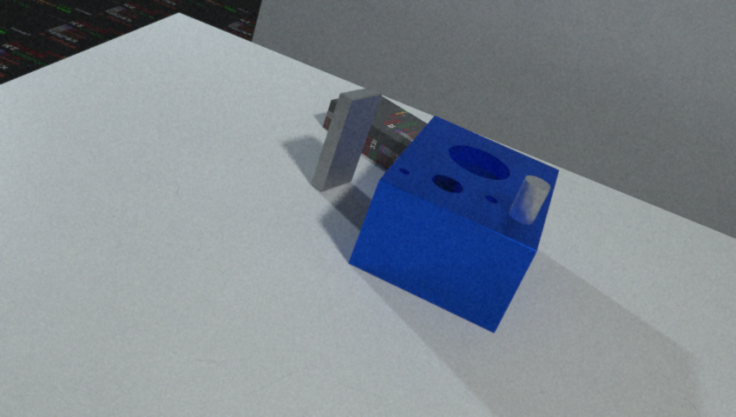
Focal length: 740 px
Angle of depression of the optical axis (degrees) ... 29
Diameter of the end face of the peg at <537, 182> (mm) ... 16
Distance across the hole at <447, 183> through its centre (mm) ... 20
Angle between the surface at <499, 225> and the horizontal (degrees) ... 0
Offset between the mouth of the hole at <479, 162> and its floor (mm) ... 12
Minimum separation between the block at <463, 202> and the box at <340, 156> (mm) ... 35
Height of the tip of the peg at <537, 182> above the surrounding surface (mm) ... 24
